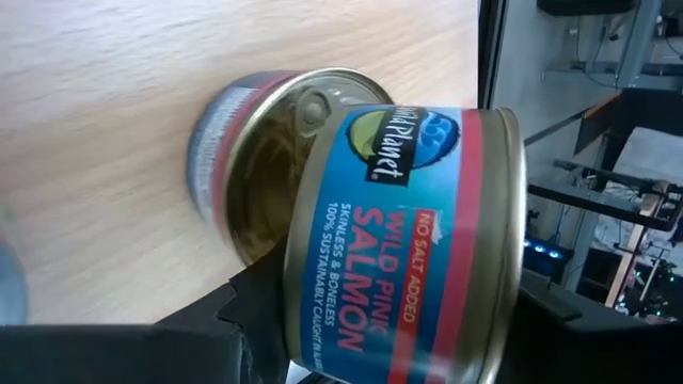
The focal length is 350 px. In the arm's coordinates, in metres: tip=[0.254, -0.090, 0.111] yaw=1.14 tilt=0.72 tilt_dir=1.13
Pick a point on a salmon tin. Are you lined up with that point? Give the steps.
Salmon tin: at (411, 230)
Spot straight below the gripper: (267, 192)
Error right in the picture ≈ -0.017 m (measured parallel to the ground, though from here the point appears right of the landing spot)
Error up in the picture ≈ 0.023 m (measured parallel to the ground, though from here the point appears below the landing spot)
Picture right, in the arm's axes = (cos(yaw), sin(yaw)) = (cos(1.14), sin(1.14)) = (0.418, 0.909)
Picture up, in the arm's axes = (-sin(yaw), cos(yaw)) = (-0.909, 0.418)
Move = error right * picture right + error up * picture up = -0.017 * (0.418, 0.909) + 0.023 * (-0.909, 0.418) = (-0.028, -0.006) m
Goal = tip + move = (0.254, -0.090) + (-0.028, -0.006) = (0.226, -0.096) m
Length of the move = sqrt((-0.028)^2 + (-0.006)^2) = 0.029 m
Lined up (within 0.02 m)? 0.029 >= 0.02, so no
